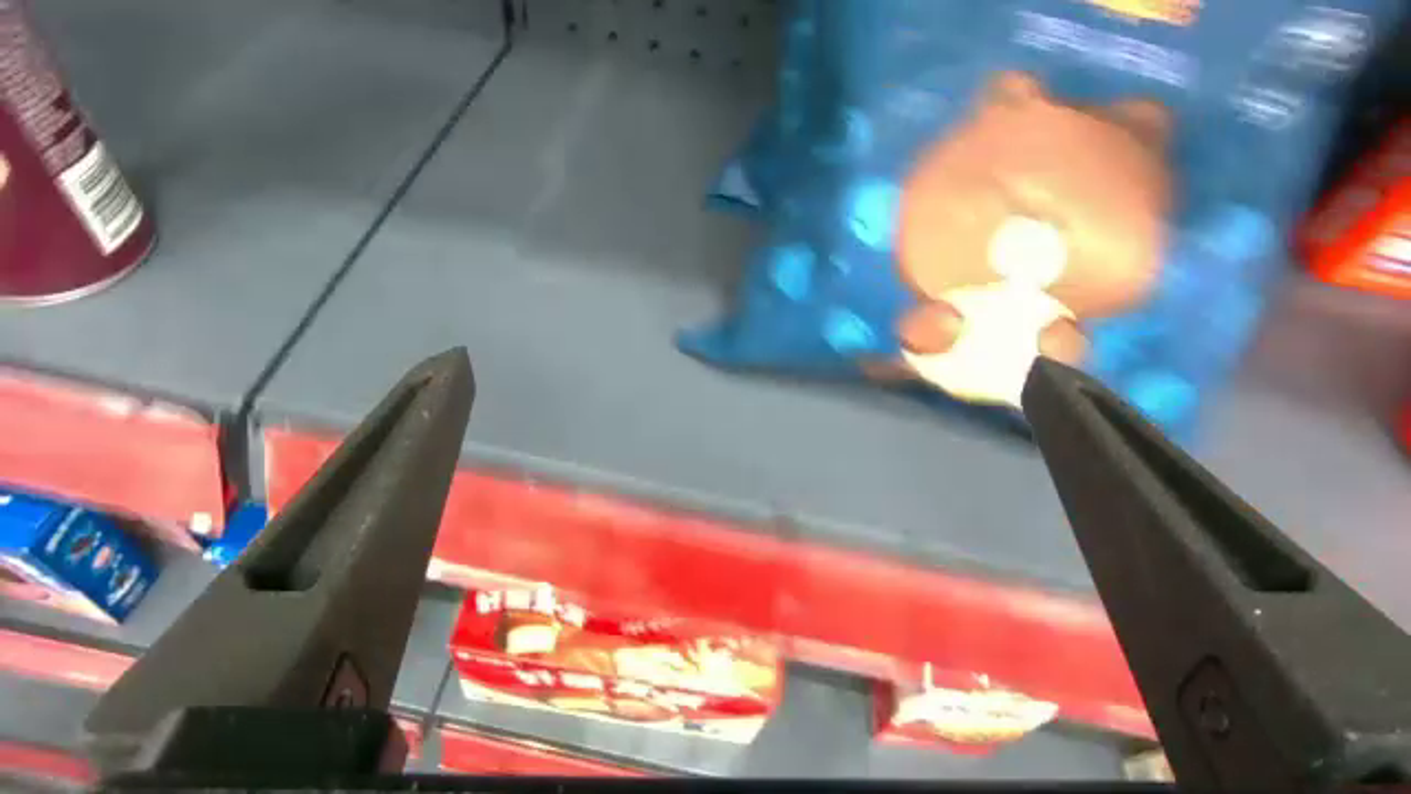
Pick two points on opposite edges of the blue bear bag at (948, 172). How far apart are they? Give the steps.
Actual size ≈ 21.8 cm
Endpoints: (751, 145), (1292, 220)
Size in pixels = √((1292 - 751)² + (220 - 145)²) = 546 px
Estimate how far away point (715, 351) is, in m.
0.286
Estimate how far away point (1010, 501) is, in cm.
27.1
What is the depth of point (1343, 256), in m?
0.380
